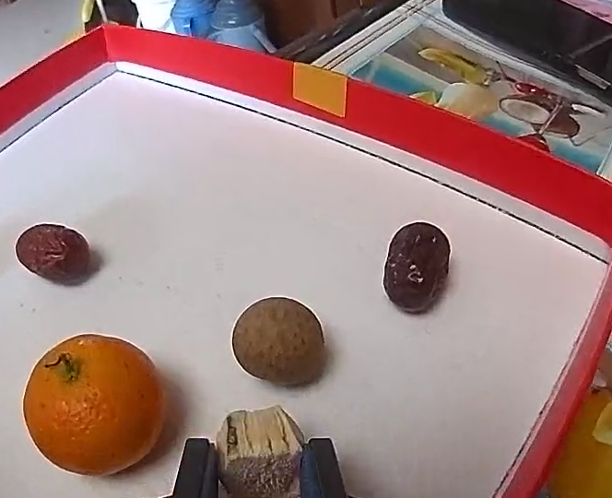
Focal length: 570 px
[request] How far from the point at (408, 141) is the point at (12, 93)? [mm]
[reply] Approx. 186 millimeters
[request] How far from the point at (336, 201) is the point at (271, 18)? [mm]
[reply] Approx. 1583 millimeters
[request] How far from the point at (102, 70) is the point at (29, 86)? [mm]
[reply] Approx. 43 millimeters
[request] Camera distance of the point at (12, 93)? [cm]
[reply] Approx. 24.1 centimeters
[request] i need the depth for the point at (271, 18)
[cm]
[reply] Approx. 161.9 centimeters
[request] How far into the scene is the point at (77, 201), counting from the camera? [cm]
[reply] Approx. 20.8 centimeters
